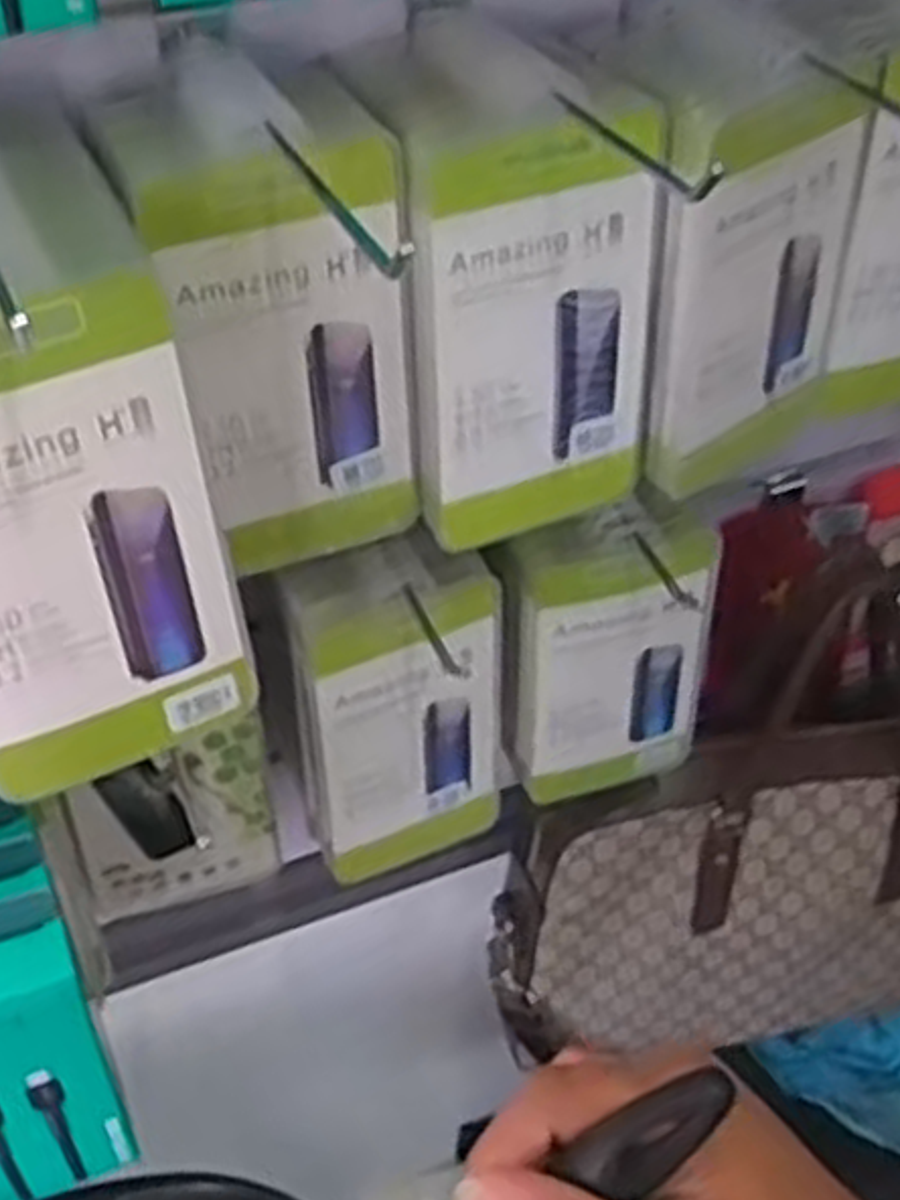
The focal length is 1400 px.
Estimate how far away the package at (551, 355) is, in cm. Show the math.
Edges: (554, 105), (560, 520)
Actual size ≈ 15.4 cm
Size in pixels = √((560 - 554)² + (520 - 105)²) = 415 px
Distance = focal length × actual size / size in pixels = 1400 × 15.4 / 415 = 52.0 cm
